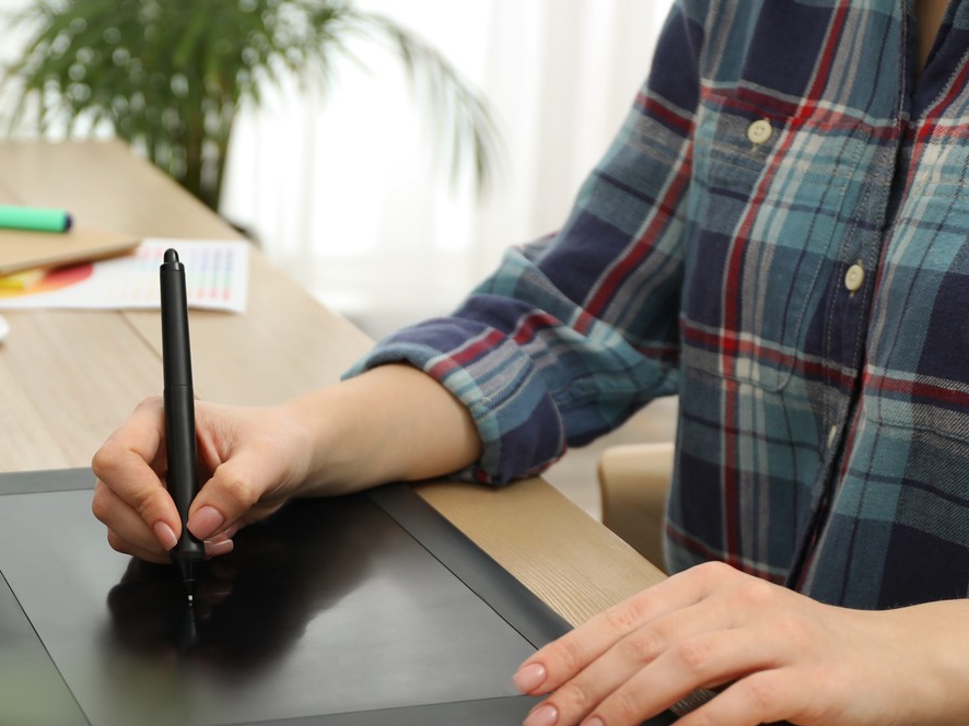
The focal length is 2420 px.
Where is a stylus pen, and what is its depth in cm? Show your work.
Position in the image: (179, 417)
Endpoints: (168, 248), (189, 598)
Apparent size = √((189 − 168)² + (598 − 248)²) = 351 px
True size ≈ 16.3 cm
Depth = focal length × true size ÷ apparent size = 2420 × 16.3 ÷ 351 = 112.4 cm
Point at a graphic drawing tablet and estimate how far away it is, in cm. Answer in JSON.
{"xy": [253, 672], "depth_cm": 102.1}
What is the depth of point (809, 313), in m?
1.279
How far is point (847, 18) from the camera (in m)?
1.284
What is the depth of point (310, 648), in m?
1.042
